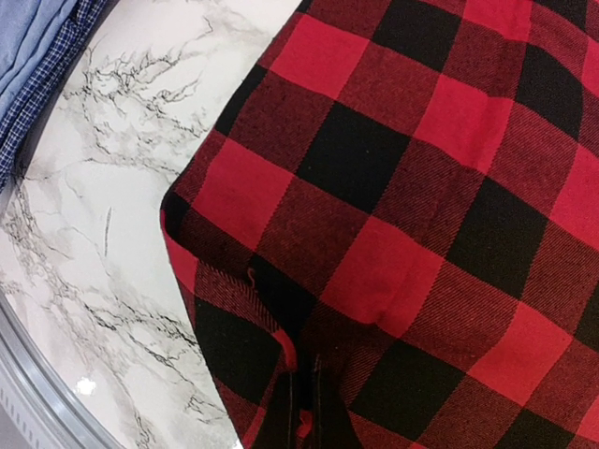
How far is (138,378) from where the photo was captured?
6.14 inches

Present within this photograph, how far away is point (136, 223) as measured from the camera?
0.537ft

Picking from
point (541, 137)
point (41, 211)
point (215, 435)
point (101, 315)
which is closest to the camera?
point (541, 137)

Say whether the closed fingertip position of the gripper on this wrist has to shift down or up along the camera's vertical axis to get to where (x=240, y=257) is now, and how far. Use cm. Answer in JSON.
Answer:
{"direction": "up", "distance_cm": 3.6}

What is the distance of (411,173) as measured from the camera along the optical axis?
128 millimetres

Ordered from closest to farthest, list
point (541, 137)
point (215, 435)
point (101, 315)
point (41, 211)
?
point (541, 137) < point (215, 435) < point (101, 315) < point (41, 211)

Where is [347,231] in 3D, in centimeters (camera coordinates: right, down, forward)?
(2.3, 0.4, 13.0)

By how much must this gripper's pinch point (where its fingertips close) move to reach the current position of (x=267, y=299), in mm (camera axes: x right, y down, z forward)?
(-12, -18, 44)

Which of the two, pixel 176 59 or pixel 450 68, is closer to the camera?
pixel 450 68

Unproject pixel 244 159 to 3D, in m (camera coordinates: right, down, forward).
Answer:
(-0.022, -0.029, 0.148)

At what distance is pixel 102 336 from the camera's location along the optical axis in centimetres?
16.4

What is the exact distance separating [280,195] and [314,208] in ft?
0.055

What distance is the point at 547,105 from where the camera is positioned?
0.110 m

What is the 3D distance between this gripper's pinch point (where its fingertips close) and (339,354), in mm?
40

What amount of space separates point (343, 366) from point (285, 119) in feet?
0.372

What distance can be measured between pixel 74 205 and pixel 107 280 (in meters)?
0.058

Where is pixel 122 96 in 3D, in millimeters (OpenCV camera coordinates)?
(-109, -80, 177)

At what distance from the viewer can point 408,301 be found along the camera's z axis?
0.390 ft

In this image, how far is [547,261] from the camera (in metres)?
0.110

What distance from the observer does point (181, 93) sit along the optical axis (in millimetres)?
165

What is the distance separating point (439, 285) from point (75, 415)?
0.252 meters

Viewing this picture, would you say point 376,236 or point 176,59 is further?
point 176,59

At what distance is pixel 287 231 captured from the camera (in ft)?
0.459

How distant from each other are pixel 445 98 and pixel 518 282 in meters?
0.087

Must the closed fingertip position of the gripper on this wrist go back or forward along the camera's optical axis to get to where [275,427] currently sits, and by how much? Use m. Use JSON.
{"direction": "back", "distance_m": 0.029}

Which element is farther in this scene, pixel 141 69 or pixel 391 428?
pixel 141 69

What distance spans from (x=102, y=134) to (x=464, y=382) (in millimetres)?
242
